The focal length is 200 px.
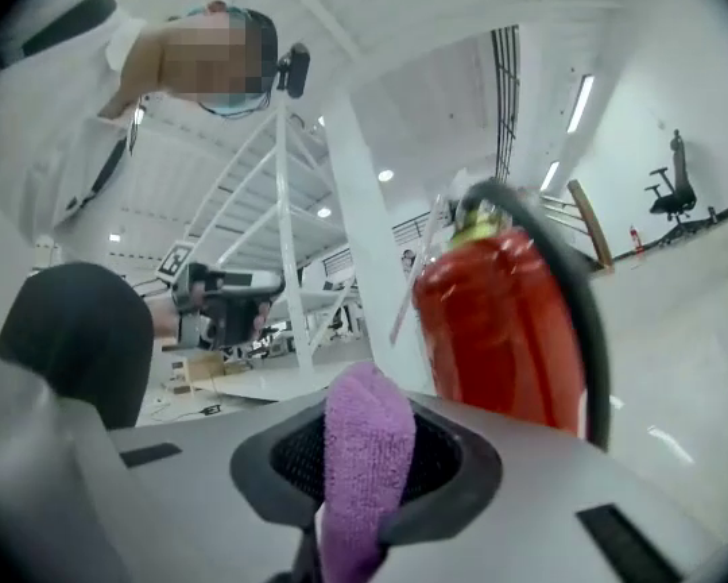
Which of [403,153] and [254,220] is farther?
[403,153]

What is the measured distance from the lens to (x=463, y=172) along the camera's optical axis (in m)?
2.65

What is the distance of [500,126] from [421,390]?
5558 millimetres

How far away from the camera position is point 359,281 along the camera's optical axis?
1.17 metres

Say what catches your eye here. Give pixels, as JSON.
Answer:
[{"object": "cloth", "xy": [364, 462]}, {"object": "extinguisher", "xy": [499, 327]}]

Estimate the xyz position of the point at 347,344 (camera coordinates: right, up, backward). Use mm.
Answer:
(-120, -376, -1406)

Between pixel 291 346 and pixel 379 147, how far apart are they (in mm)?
6784

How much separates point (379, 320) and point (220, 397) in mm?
1716

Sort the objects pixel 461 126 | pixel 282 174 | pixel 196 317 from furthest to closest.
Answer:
pixel 461 126
pixel 282 174
pixel 196 317

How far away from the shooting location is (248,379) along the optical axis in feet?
4.67

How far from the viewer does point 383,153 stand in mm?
6153

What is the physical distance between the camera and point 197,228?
1971mm

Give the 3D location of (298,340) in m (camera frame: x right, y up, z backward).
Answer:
(-0.257, -0.193, -0.769)

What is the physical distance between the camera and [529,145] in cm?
242.8

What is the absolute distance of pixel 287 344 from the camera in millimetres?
1836

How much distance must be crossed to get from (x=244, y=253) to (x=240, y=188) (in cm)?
43.6

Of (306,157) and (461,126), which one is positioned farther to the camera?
(461,126)

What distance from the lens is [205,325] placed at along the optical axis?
0.23m
